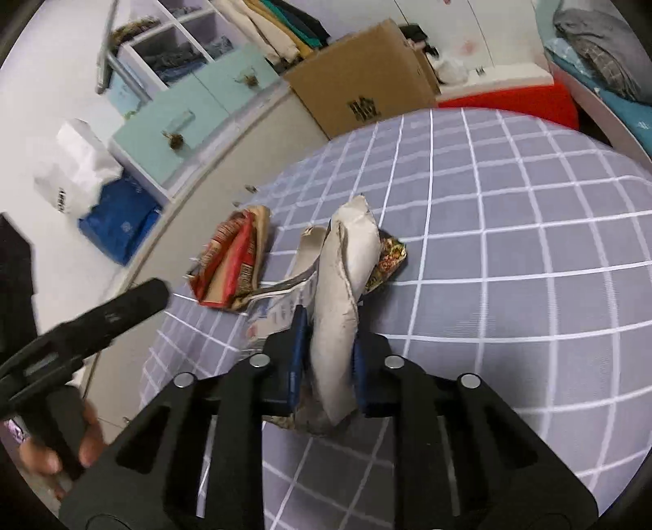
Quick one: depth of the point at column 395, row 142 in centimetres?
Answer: 25.2
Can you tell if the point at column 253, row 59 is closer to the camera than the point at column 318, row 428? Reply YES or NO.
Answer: NO.
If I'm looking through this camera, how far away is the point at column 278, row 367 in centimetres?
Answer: 7.5
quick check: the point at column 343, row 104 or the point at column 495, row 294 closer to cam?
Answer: point at column 495, row 294
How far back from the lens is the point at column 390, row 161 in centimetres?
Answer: 23.3
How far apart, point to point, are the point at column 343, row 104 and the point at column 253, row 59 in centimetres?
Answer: 45.4
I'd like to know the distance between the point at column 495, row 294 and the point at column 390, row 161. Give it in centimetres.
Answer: 17.0
